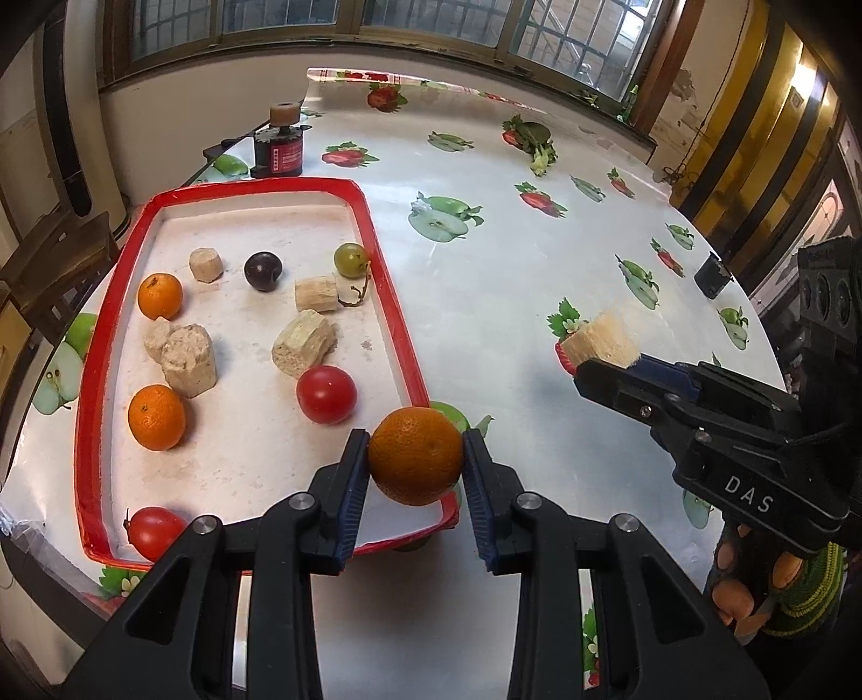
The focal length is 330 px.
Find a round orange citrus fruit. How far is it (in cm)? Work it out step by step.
Position in the image: (414, 450)
Edge pixels: (368, 456), (463, 456)
Span in pixels = 463 − 368 = 95 px
Actual span ≈ 3.2 cm
Depth = focal length × actual span / span in pixels = 330 × 3.2 / 95 = 11.1 cm
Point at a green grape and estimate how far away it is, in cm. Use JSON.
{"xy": [351, 258], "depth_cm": 23.1}
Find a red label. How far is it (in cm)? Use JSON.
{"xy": [285, 156], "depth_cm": 29.8}
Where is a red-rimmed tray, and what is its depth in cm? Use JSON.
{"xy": [300, 219], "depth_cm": 27.4}
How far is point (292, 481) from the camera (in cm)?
15.8
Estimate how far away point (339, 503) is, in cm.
7.8
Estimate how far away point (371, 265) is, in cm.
24.1
